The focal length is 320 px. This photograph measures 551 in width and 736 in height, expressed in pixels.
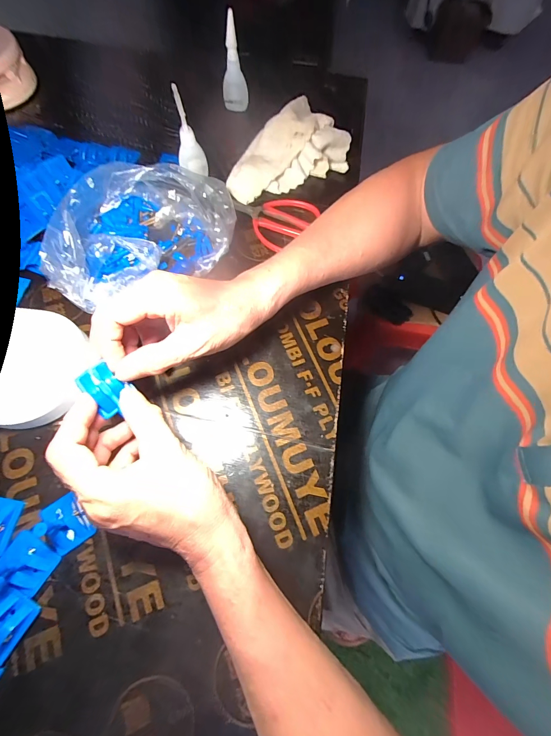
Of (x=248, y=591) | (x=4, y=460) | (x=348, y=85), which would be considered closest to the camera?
(x=248, y=591)

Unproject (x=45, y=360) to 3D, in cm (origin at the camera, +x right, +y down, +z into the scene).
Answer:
(-23.1, -0.7, 32.6)

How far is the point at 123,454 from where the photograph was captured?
29.6cm

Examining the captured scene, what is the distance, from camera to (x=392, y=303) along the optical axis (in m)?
0.761

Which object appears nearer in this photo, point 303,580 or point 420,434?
point 303,580

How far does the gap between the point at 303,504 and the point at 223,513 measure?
3.64 inches

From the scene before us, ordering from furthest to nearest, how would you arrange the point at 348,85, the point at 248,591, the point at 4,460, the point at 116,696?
the point at 348,85
the point at 4,460
the point at 116,696
the point at 248,591

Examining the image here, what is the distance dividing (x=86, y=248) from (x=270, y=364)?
0.246 m

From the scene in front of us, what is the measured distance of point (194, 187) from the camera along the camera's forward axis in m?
0.396

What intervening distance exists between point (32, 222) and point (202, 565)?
43.6 cm

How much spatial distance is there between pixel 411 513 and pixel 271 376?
20.1 centimetres

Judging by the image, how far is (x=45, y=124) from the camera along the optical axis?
47.0 centimetres

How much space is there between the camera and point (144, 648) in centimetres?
26.0

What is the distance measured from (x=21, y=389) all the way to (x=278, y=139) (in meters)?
0.424

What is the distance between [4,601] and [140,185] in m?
0.444

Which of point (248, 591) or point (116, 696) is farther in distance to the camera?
point (116, 696)

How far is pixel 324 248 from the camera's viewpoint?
334mm

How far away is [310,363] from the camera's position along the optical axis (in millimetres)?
356

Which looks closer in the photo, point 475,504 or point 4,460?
point 475,504

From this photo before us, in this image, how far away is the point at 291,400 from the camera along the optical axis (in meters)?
0.341

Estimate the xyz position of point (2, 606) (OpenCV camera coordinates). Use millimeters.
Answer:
(-220, 192, 262)

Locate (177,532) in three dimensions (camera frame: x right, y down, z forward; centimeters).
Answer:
(-6.9, 11.6, 22.9)

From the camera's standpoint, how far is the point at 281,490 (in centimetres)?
30.8
